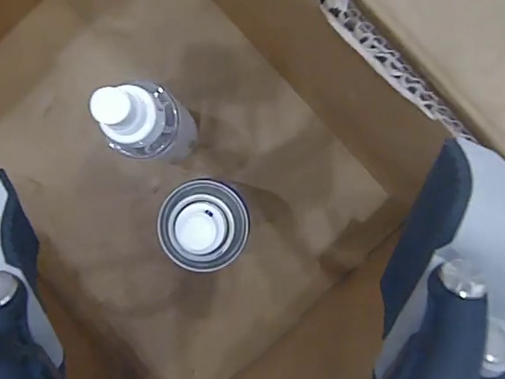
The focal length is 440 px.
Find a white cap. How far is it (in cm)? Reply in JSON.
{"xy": [128, 114], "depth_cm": 16.8}
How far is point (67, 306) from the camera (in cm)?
30.0
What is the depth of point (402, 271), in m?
0.094
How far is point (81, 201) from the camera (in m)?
0.302
